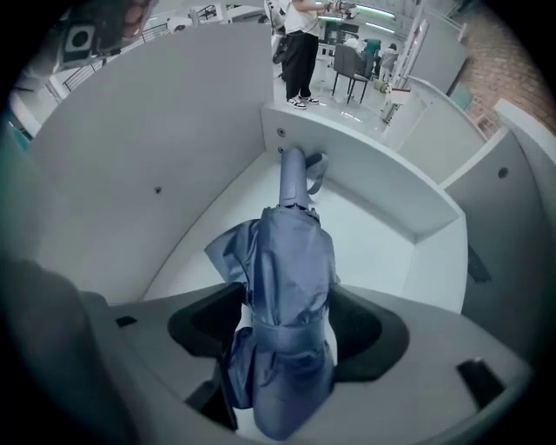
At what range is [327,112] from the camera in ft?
4.56

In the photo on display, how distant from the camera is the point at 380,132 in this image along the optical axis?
1.28 metres

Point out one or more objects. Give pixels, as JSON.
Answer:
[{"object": "open white drawer", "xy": [373, 226]}, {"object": "folded umbrella", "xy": [287, 287]}]

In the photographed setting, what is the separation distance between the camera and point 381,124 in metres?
1.36
